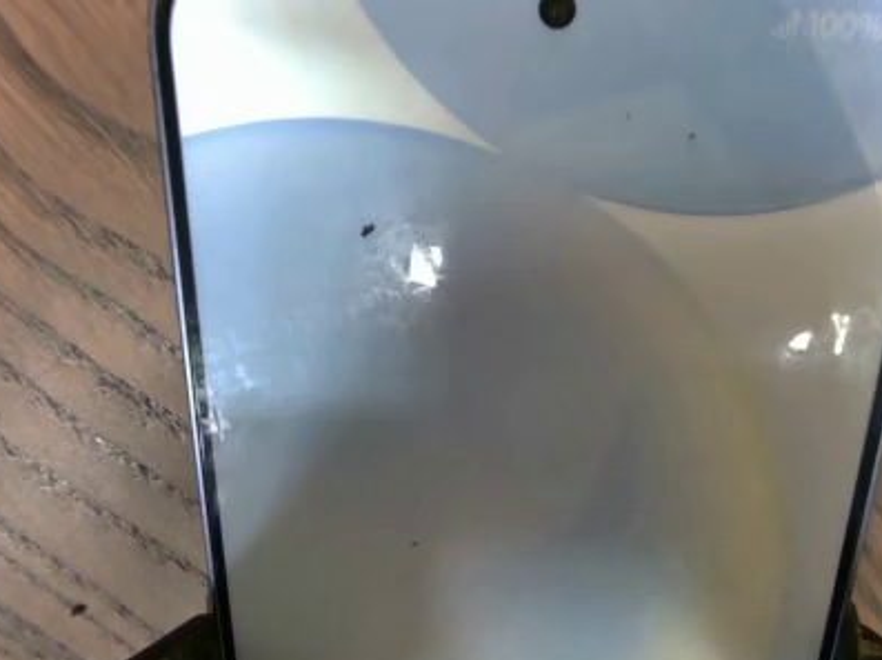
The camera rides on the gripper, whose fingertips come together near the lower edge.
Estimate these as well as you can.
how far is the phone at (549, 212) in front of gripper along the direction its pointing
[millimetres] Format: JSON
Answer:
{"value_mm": 5}
